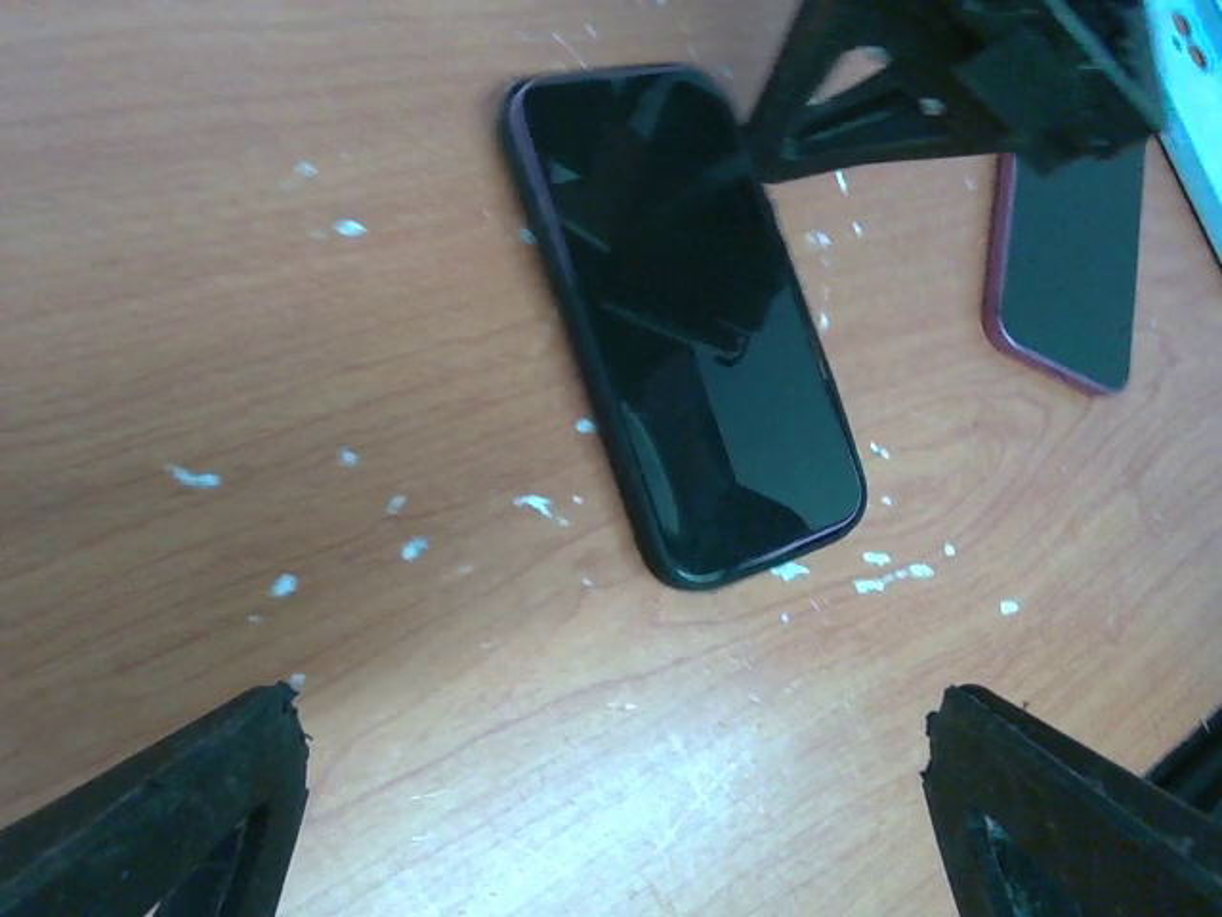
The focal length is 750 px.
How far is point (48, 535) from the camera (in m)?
0.16
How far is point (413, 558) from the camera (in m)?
0.18
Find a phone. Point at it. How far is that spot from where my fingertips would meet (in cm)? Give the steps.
Where the fingertips would meet: pixel (615, 734), depth: about 9.5 cm
Phone: pixel (718, 411), depth: about 21.5 cm
Forward = object depth - fingertip depth = 21.5 - 9.5 = 12.0 cm
Right of the fingertips: about 3.1 cm
Down from the fingertips: about -4.9 cm
Distance = sqrt(forward^2 + right^2 + down^2) = sqrt(12.0^2 + 3.1^2 + (-4.9)^2) = 13.3 cm
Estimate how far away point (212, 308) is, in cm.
17.6
